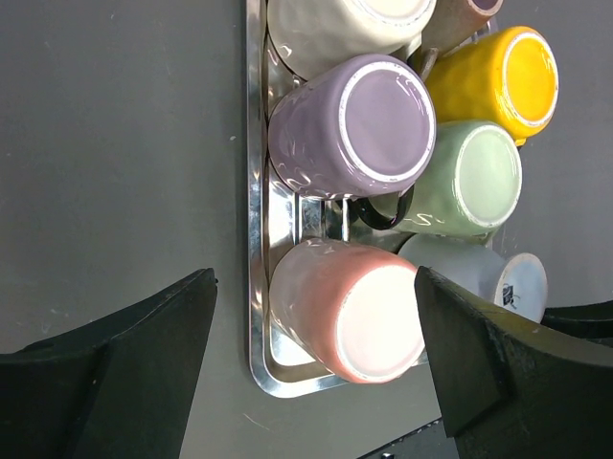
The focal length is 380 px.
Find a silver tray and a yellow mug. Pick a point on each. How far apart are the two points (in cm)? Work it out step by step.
Silver tray: at (283, 217), depth ≈ 28.6 cm
Yellow mug: at (499, 80), depth ≈ 26.3 cm
Gap in the image plane ≈ 18.2 cm
Depth gap = 28.6 - 26.3 = 2.3 cm
Total distance = sqrt(gap in the image plane^2 + depth gap^2) = sqrt(18.2^2 + 2.3^2) = 18.3 cm
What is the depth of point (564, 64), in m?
0.44
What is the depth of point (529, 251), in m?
0.43
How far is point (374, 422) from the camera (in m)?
0.34
